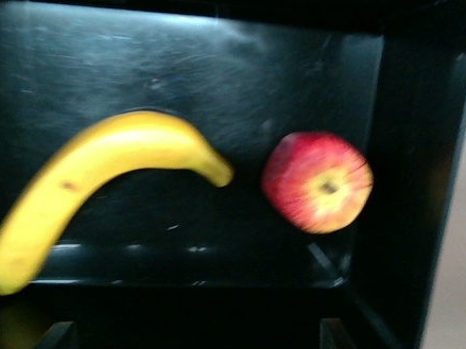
Input: sideways offset the box seen at (x=29, y=32) vs gripper
[inches] Reply in plain English.
Output: About 4.9 in left.
Input: sideways offset the banana seen at (x=133, y=140) vs gripper
[inches] Reply in plain English.
Output: About 2.0 in left.
Input: sideways offset the red apple seen at (x=316, y=179) vs gripper
[inches] Reply in plain English.
Output: About 2.6 in right.
Input: To have my jaws aim straight at the red apple seen at (x=316, y=179), which way in my camera view: up or down? Reply in plain English.
Output: Up, toward the red apple seen at (x=316, y=179).
Input: Determine if the end effector, advanced 9 in along its pointing direction, would still be short of the red apple seen at (x=316, y=179).
Output: No.
Input: Going 3 in along the direction the fingers point: short of the box seen at (x=29, y=32) still?
Output: Yes.
